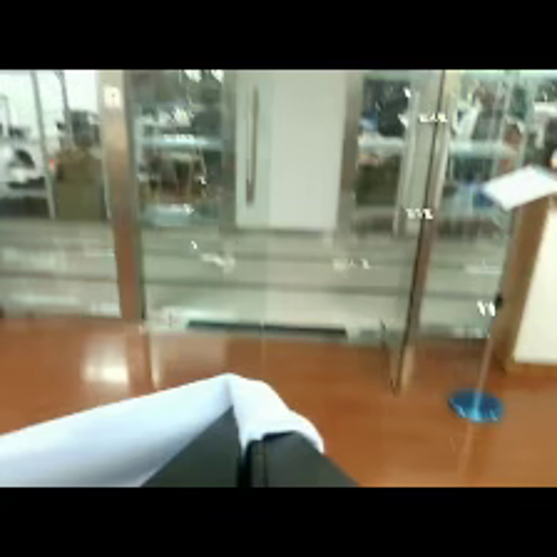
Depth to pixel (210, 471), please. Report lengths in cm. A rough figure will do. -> Looks like 14 cm.
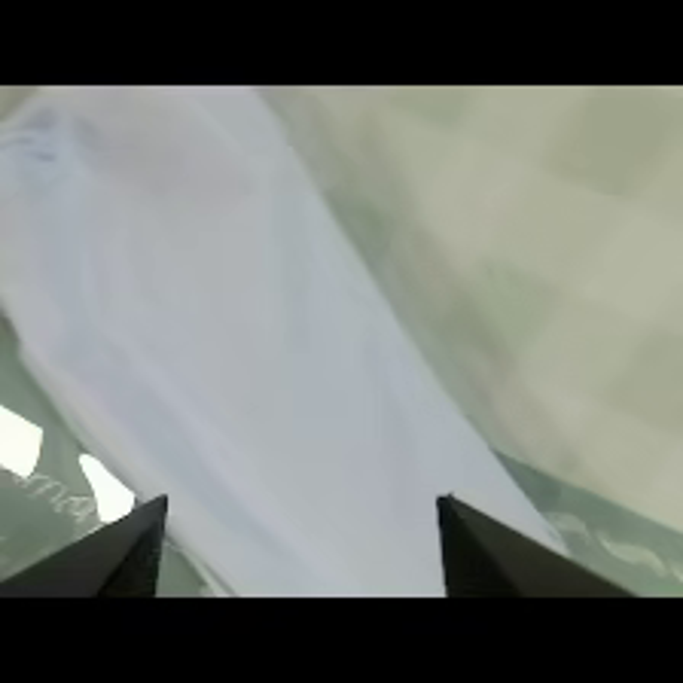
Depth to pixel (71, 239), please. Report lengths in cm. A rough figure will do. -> Looks like 38 cm.
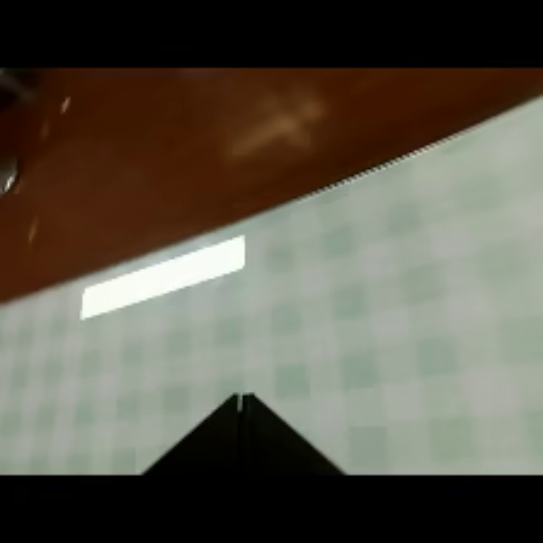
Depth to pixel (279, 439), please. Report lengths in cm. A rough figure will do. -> Looks like 15 cm.
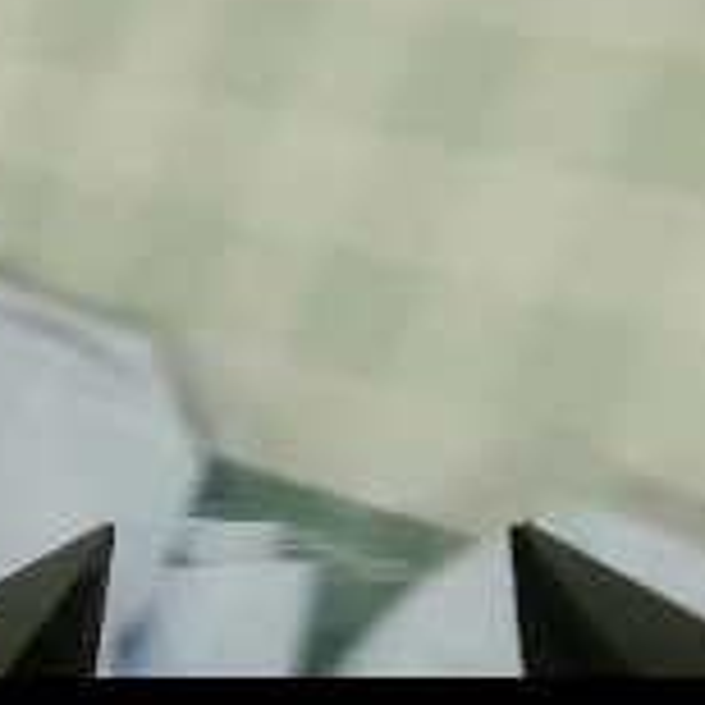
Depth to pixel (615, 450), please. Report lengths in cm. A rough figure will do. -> Looks like 33 cm.
